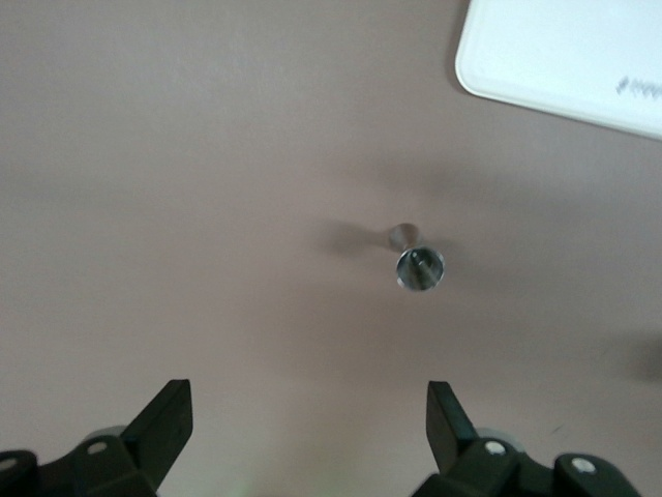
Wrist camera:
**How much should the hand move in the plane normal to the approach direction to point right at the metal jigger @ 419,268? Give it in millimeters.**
right: 95, up: 26

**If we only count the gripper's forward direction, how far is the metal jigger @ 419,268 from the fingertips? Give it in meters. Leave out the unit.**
0.24

